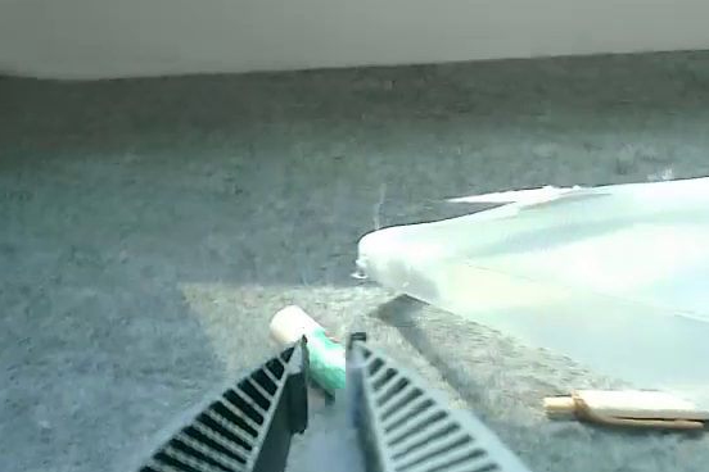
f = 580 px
width of the beige pen in scene ... 14 mm
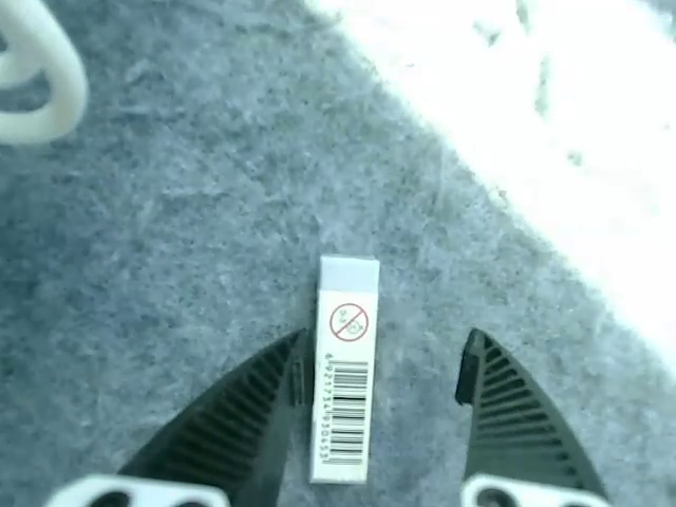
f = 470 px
width of the white barcoded box in scene ... 16 mm
